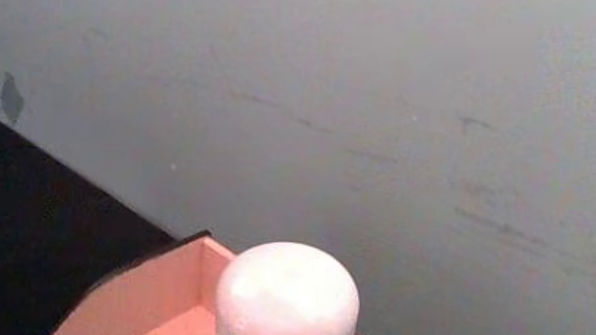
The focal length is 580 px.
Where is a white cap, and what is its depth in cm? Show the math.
Pixel: (288, 299)
Edges: (217, 320), (354, 329)
Size in the image = √((354 - 217)² + (329 - 320)²) = 137 px
Actual size ≈ 3.0 cm
Distance from the camera = focal length · actual size / size in the image = 580 · 3.0 / 137 = 12.7 cm
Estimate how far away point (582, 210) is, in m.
0.321
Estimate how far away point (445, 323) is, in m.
0.408
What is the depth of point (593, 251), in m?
0.323
